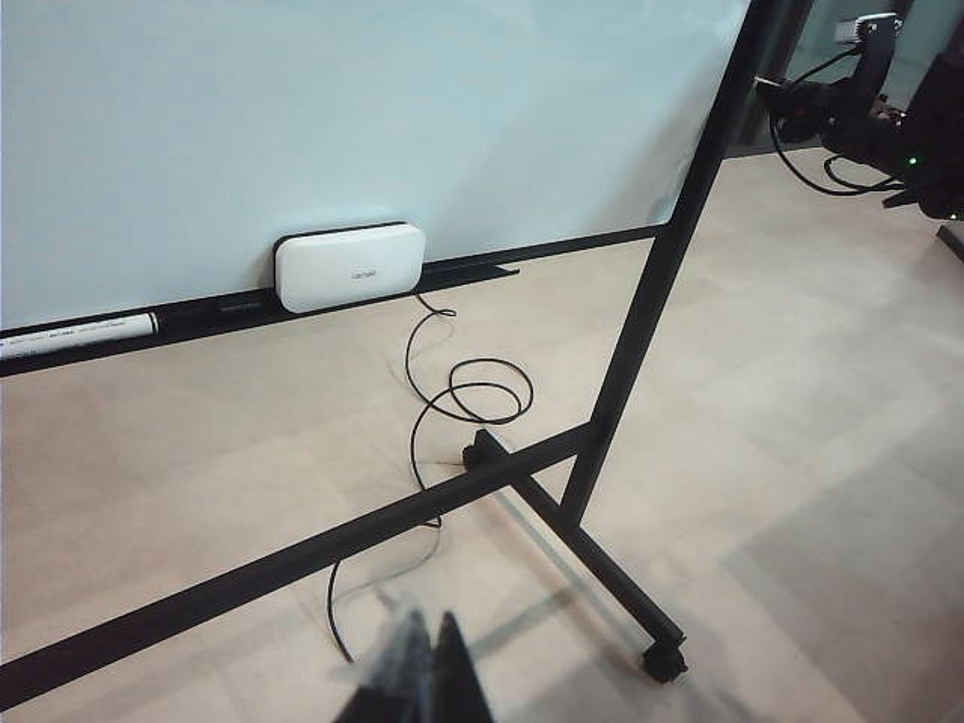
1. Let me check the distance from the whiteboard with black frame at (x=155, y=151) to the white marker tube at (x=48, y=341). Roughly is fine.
15 cm
